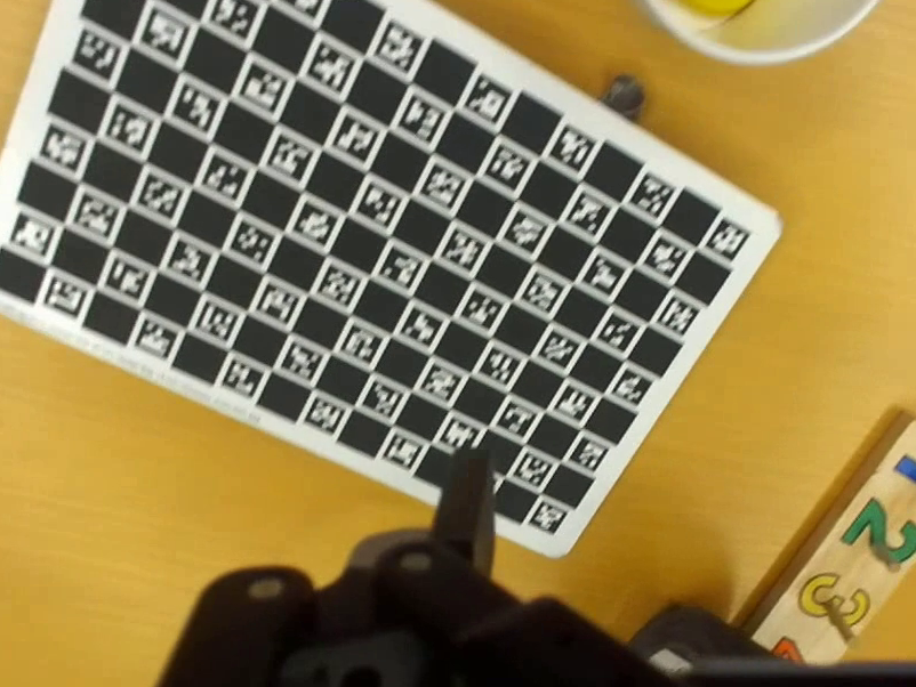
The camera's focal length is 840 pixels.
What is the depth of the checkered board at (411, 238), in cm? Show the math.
Actual size: about 30.0 cm
Edges: (31, 68), (692, 363)
Apparent size = sqrt((692 - 31)^2 + (363 - 68)^2) = 724 px
Distance from the camera = focal length * actual size / apparent size = 840 * 30.0 / 724 = 34.8 cm
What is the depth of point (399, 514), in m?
0.419
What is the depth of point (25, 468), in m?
0.394
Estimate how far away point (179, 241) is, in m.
0.357
